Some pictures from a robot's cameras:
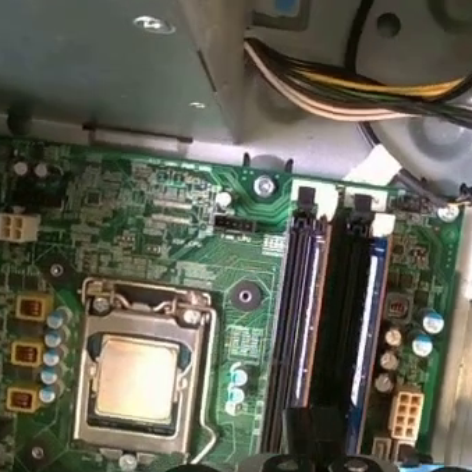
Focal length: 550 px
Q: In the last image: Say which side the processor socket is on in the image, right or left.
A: left
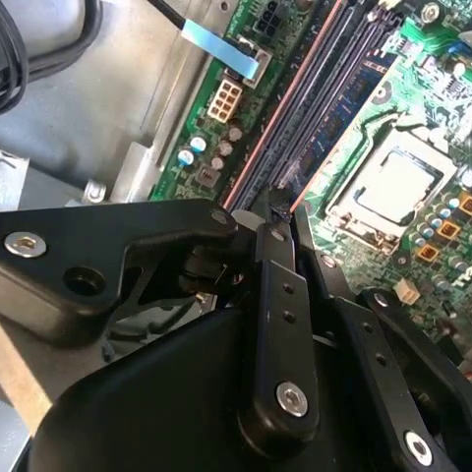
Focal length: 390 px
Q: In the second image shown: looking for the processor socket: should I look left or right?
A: right
